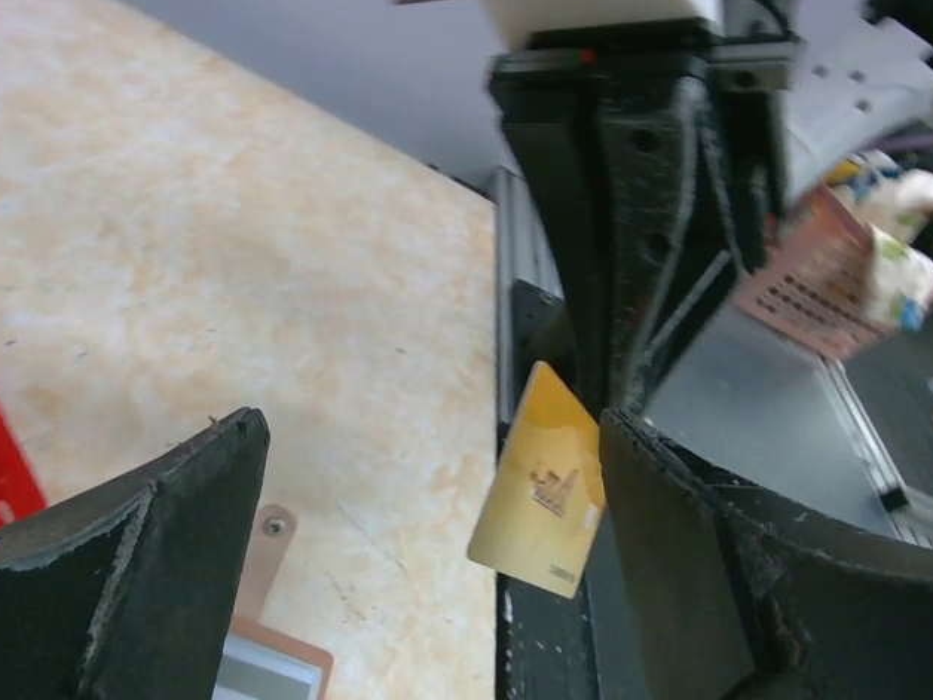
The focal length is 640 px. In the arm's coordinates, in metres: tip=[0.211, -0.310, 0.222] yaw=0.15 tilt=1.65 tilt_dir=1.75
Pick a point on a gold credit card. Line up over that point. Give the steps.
Gold credit card: pixel (543, 506)
Where the gripper would land: (224, 693)
Offset right in the image ≈ 0.049 m
Offset up in the image ≈ 0.006 m
Image right, in the arm's axes = (cos(yaw), sin(yaw)) = (cos(0.15), sin(0.15)) = (0.989, 0.149)
Image up, in the arm's axes = (-sin(yaw), cos(yaw)) = (-0.149, 0.989)
Move = offset right * image right + offset up * image up = 0.049 * (0.989, 0.149) + 0.006 * (-0.149, 0.989) = (0.048, 0.013) m
Target = tip + move = (0.211, -0.310) + (0.048, 0.013) = (0.259, -0.297) m
Distance to move = sqrt(0.048^2 + 0.013^2) = 0.050 m
Lined up before the move (within 0.02 m)? 0.050 >= 0.02, so no
